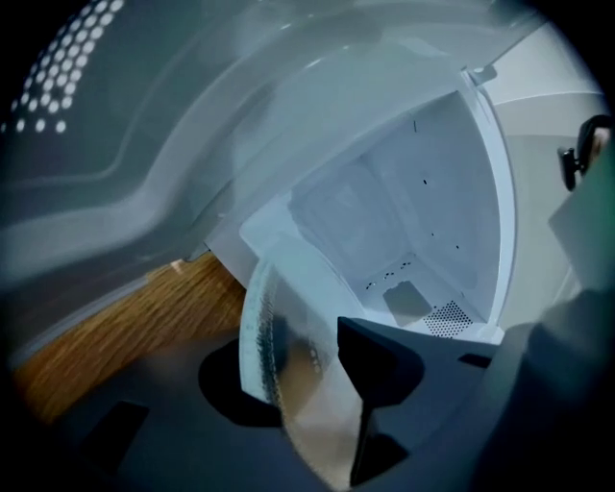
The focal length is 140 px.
Tell me the distance from the viewpoint to the spot at pixel (380, 155). [cm] Tell me briefly.
Answer: Somewhere near 21.0 centimetres.
Figure out whether the spot at pixel (223, 293) or the spot at pixel (352, 158) is nearer the camera. Tell me briefly.
Answer: Going with the spot at pixel (223, 293).
What depth does the camera see the spot at pixel (238, 215) at, in cm? Answer in a sentence.
Answer: It's 7.5 centimetres away.
Looking at this photo, is the spot at pixel (251, 209) or the spot at pixel (406, 279) farther from where the picture was taken? Answer in a sentence.
Answer: My answer is the spot at pixel (406, 279).
Could you estimate how far the spot at pixel (247, 248) is from the camera, in cm? Answer in a sentence.
Answer: It's 8.7 centimetres away.
how far the spot at pixel (380, 155) from the spot at pixel (406, 279)
[cm] Answer in a sentence.
Answer: I get 26.3 centimetres.
If I drew a straight line from the spot at pixel (223, 293) to the spot at pixel (251, 209), how long would it be, in cm? Tell me briefly.
Answer: About 7.0 centimetres apart.
